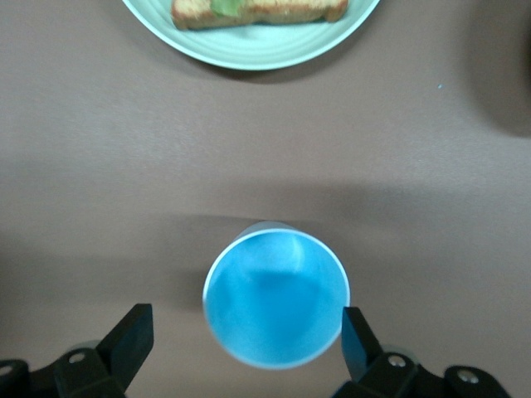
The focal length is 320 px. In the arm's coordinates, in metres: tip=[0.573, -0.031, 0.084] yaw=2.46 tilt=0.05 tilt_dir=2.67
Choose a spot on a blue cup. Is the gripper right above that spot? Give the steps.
Blue cup: at (277, 290)
Where the gripper would land: (249, 274)
Error right in the image ~ 0.021 m
Error up in the image ~ -0.014 m
Image right, in the arm's axes = (cos(yaw), sin(yaw)) = (cos(2.46), sin(2.46)) = (-0.777, 0.630)
Image up, in the arm's axes = (-sin(yaw), cos(yaw)) = (-0.630, -0.777)
Move = error right * image right + error up * image up = 0.021 * (-0.777, 0.630) + (-0.014) * (-0.630, -0.777) = (-0.007, 0.024) m
Target = tip + move = (0.573, -0.031) + (-0.007, 0.024) = (0.566, -0.007) m
Distance to move = sqrt((-0.007)**2 + 0.024**2) = 0.025 m
Lined up (within 0.02 m)? 0.025 >= 0.02, so no
